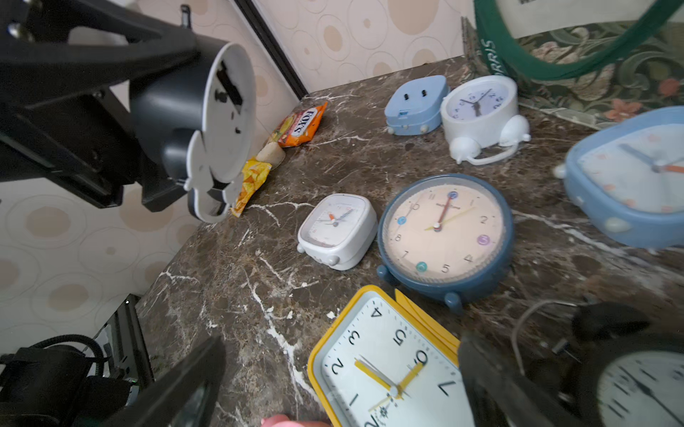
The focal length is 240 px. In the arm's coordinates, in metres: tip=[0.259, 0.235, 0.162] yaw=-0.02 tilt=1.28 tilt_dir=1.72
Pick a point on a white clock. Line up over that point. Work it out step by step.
White clock: at (336, 235)
Where the gripper would land: (424, 399)
Offset right in the image ~ -0.069 m
Offset up in the image ~ 0.161 m
Image right, in the arm's axes = (cos(yaw), sin(yaw)) = (cos(-0.02), sin(-0.02)) = (1.000, -0.020)
Image up, in the arm's axes = (-sin(yaw), cos(yaw)) = (0.020, 1.000)
Move = offset right * image right + offset up * image up = -0.069 * (1.000, -0.020) + 0.161 * (0.020, 1.000) = (-0.066, 0.162) m
New position = tip + move = (0.259, 0.235) + (-0.066, 0.162) = (0.193, 0.397) m
Distance to move = sqrt((-0.066)**2 + 0.162**2) = 0.175 m
Lined up before moving (within 0.02 m)? 0.175 >= 0.02, so no
